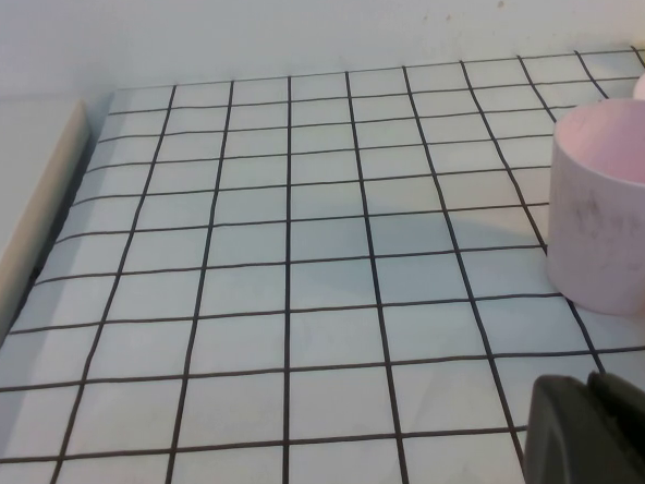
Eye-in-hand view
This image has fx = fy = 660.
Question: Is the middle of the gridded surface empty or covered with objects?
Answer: The middle of the surface is empty.

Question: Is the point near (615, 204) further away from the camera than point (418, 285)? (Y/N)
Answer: N

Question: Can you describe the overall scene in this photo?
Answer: A white surface marked with a grid of black lines fills most of the view, with a pale wall behind it and a light-coloured raised edge on the left. A pale pink, rounded container-like object is partly visible at the right edge. Part of a dark gripper shows in the bottom right corner.

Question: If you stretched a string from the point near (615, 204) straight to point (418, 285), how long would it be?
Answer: 11 centimeters

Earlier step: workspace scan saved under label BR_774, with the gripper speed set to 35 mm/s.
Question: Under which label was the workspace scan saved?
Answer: BR_774

